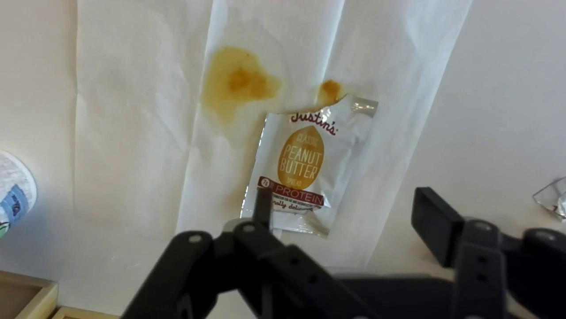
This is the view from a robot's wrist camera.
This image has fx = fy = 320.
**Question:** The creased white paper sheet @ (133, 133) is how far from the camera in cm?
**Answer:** Approximately 23.6 centimeters

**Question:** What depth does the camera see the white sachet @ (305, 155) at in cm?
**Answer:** Approximately 23.8 centimeters

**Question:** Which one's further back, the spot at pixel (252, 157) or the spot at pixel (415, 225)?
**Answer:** The spot at pixel (252, 157)

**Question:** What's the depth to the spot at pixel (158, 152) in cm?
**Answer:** Approximately 24.2 centimeters

